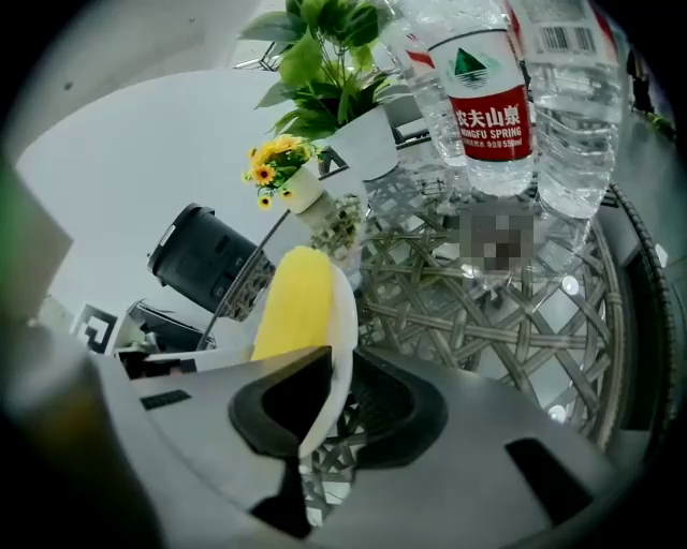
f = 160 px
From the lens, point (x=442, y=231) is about 13.9 centimetres away.
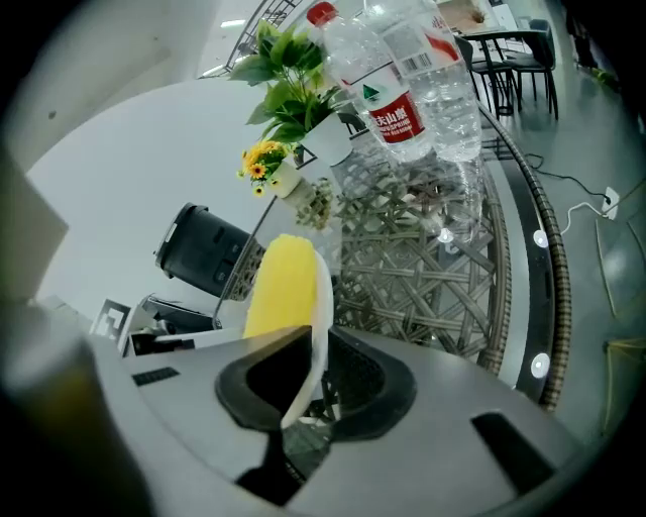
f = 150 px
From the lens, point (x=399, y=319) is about 12.4 centimetres away.
